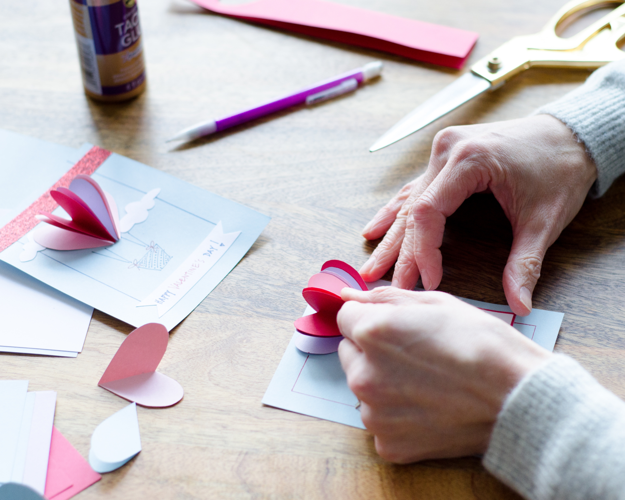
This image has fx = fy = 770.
camera range gap the purple pen barrel @ (287, 102) over the 3d paper heart @ (325, 306)	13.8 cm
camera proximity the pink heart cutout on table @ (142, 369) vs the spot at pixel (601, 32)	the pink heart cutout on table @ (142, 369)
camera proximity the spot at pixel (181, 221) vs the paper scrap @ (34, 441)	the paper scrap @ (34, 441)
lens-to-white paper heart @ (116, 441) distance	35.9 cm
the white paper scrap @ (191, 271) depth (from camera)	43.5 cm
distance from camera to the spot at pixel (212, 273)	43.4 cm
the spot at pixel (90, 159) distance to camera	49.5 cm
